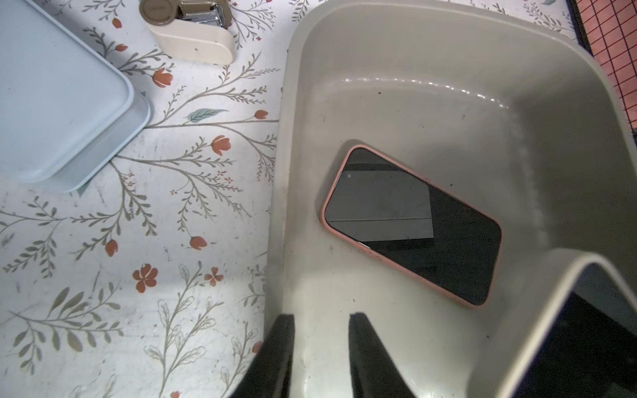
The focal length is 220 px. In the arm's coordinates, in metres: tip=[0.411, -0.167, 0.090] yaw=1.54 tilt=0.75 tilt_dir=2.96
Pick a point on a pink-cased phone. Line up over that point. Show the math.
Pink-cased phone: at (339, 234)
Spot straight below the gripper: (304, 300)
Offset right in the image ≈ 0.026 m
Offset up in the image ≈ 0.044 m
Image right, in the arm's axes = (cos(yaw), sin(yaw)) = (cos(1.54), sin(1.54)) = (0.031, 1.000)
Image up, in the arm's axes = (-sin(yaw), cos(yaw)) = (-1.000, 0.031)
Move = offset right · image right + offset up · image up = 0.026 · (0.031, 1.000) + 0.044 · (-1.000, 0.031) = (-0.043, 0.027) m
Target = tip + move = (0.411, -0.167) + (-0.043, 0.027) = (0.368, -0.140) m
Length of the move = √((-0.043)² + 0.027²) = 0.051 m
Lined up to begin with (within 0.02 m)? 0.051 ≥ 0.02, so no
